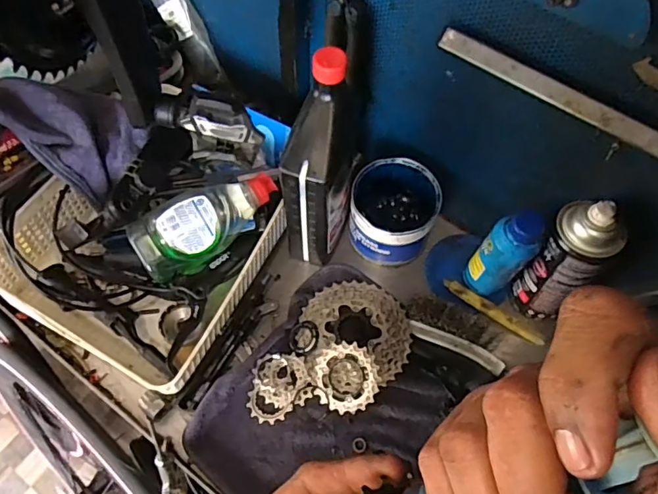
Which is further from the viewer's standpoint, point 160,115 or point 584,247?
point 584,247

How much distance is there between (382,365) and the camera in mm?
555

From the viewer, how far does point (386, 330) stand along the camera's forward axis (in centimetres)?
57.0

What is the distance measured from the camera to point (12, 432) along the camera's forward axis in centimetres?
131.8

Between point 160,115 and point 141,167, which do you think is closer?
point 160,115

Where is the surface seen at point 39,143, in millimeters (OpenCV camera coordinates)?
(-317, -113, 552)

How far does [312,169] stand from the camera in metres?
0.47

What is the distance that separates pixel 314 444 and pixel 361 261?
22.3 cm

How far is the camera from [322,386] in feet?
1.79

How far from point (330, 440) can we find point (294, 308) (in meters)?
0.15

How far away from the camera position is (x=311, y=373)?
1.814 feet

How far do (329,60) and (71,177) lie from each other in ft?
1.06

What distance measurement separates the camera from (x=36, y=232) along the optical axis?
1.871ft

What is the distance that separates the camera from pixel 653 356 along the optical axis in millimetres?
138

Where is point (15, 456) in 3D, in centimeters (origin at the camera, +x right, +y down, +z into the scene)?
(-79.8, 53.2, 128.4)

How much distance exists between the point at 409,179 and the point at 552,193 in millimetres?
170

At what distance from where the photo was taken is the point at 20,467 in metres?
1.27

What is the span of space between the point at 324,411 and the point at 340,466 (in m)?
0.30

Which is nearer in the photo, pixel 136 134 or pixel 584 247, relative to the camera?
pixel 584 247

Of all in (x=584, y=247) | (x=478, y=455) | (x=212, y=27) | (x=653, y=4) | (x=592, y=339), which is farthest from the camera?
(x=212, y=27)

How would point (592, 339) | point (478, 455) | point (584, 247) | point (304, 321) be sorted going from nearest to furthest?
point (592, 339) < point (478, 455) < point (584, 247) < point (304, 321)

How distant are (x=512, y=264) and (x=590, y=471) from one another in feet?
1.30

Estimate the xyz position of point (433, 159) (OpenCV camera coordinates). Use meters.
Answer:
(0.128, -0.106, 0.614)
